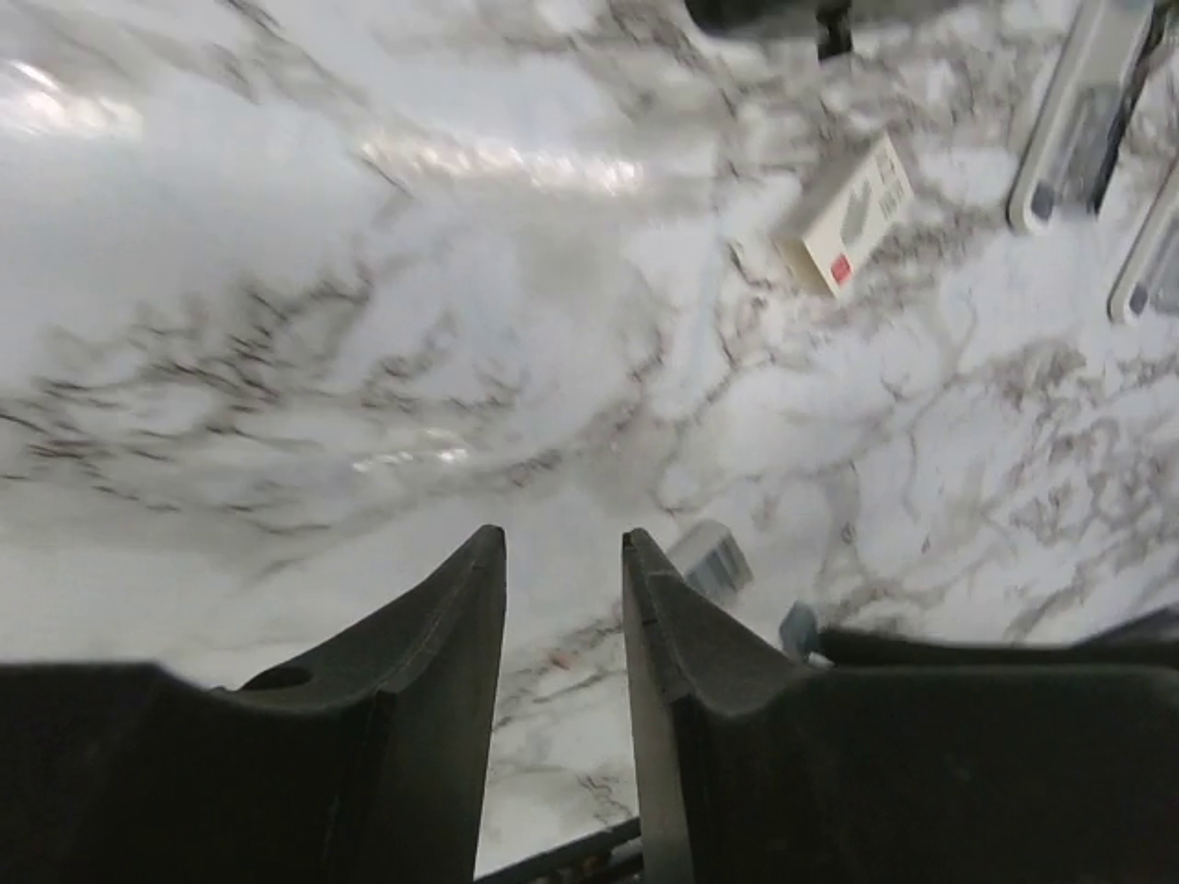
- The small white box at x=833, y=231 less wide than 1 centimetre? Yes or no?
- no
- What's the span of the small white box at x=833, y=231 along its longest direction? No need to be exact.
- Maybe 6 centimetres.
